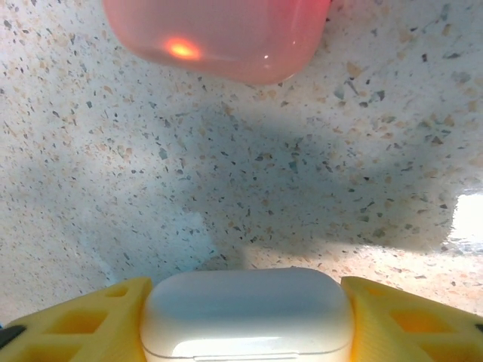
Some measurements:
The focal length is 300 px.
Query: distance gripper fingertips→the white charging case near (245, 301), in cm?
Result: 2.2 cm
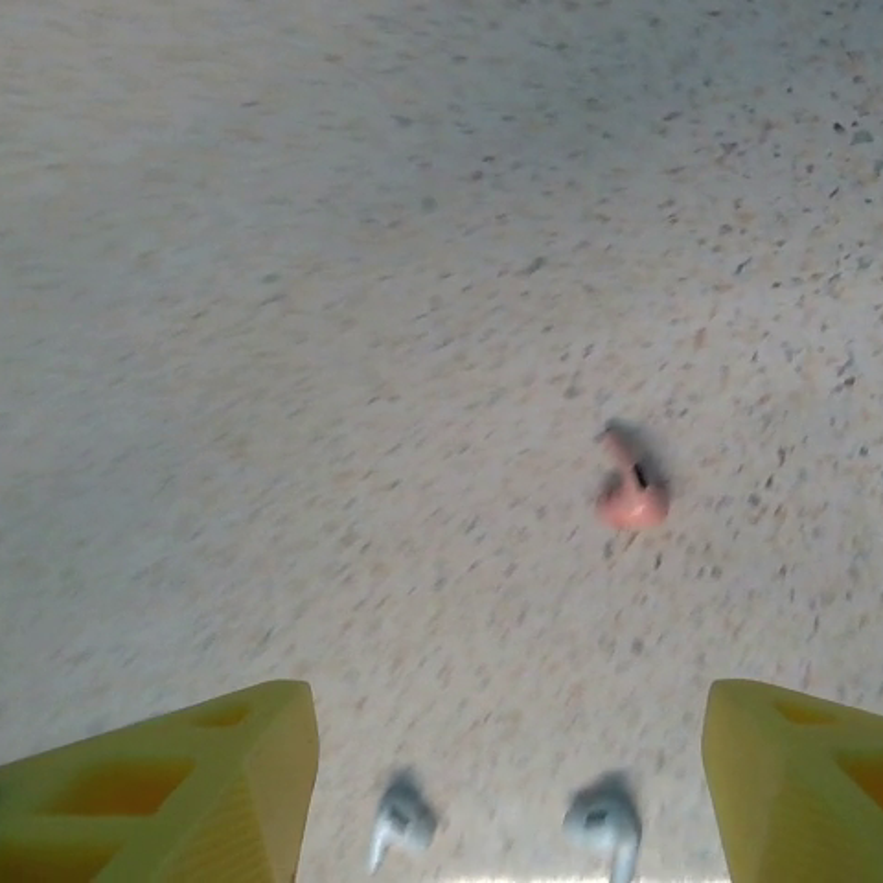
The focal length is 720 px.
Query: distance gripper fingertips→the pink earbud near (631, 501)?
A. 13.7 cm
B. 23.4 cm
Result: A. 13.7 cm
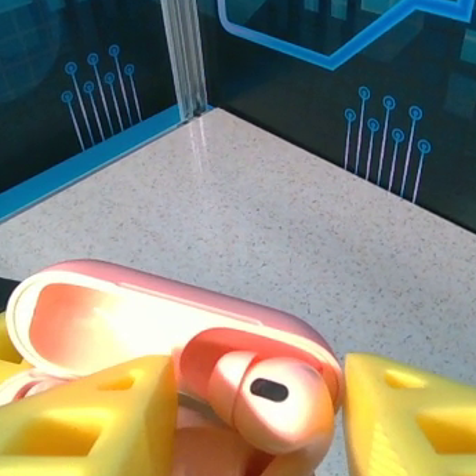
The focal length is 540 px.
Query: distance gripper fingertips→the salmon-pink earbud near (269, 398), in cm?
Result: 0.7 cm
